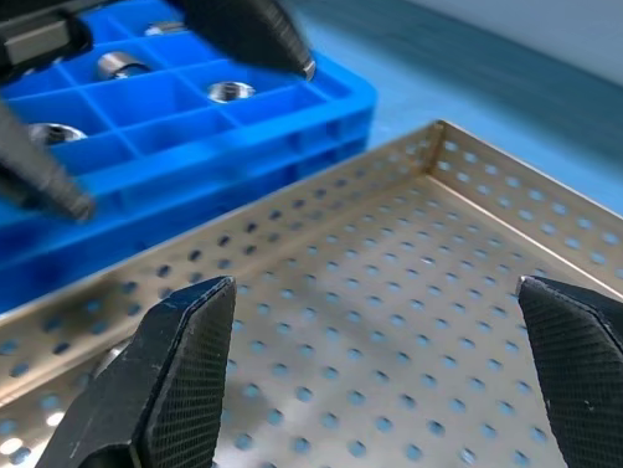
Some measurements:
Determine whether point (355, 302) is located at a distance greater than 50cm from the camera.
(A) No
(B) Yes

(A) No

Please report the distance between the lens and point (426, 32).
(A) 32.8cm
(B) 51.2cm
(C) 21.0cm
(D) 13.4cm

(B) 51.2cm

How much more remote from the camera is point (209, 227) than point (597, 461)?
(A) 13.5cm
(B) 6.6cm
(C) 27.6cm

(A) 13.5cm

Point (89, 303) closer than point (181, 202)?
(A) Yes
(B) No

(A) Yes

Estimate how far from the lens point (289, 44) is.
(A) 25.7cm
(B) 13.7cm
(C) 48.3cm
(D) 90.8cm

(B) 13.7cm

Measure the straight-line distance from point (355, 302) to point (597, 461).
(A) 31.5cm
(B) 15.7cm
(C) 7.9cm

(B) 15.7cm

Say how far point (89, 303) is from point (209, 227).
(A) 8.5cm
(B) 2.3cm
(C) 5.5cm
(D) 3.5cm

(C) 5.5cm

Tell me the distance between point (181, 202) and point (289, 44).
(A) 17.3cm
(B) 10.2cm

(B) 10.2cm

